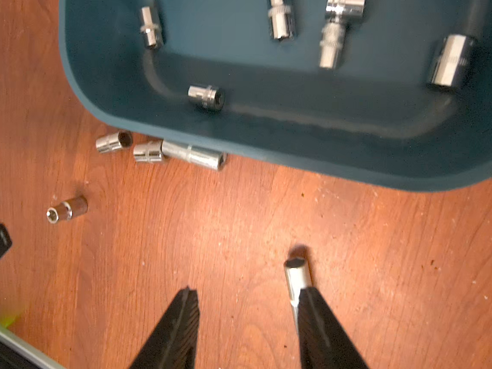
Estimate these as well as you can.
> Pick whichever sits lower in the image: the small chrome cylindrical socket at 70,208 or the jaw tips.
the jaw tips
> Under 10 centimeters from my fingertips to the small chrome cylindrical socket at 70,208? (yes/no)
no
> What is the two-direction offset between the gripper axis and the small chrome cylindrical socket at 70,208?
left 16.3 centimeters, then down 7.3 centimeters
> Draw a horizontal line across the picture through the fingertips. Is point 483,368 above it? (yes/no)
no
